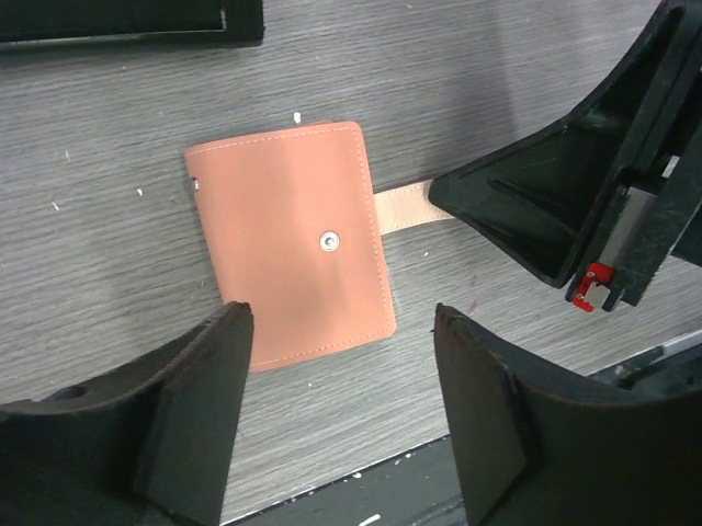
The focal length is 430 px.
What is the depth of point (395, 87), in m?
0.22
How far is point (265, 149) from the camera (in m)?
0.19
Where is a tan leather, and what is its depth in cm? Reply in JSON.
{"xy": [403, 207], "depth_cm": 22.5}
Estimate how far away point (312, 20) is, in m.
0.20
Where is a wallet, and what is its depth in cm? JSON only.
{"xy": [293, 219], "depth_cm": 19.3}
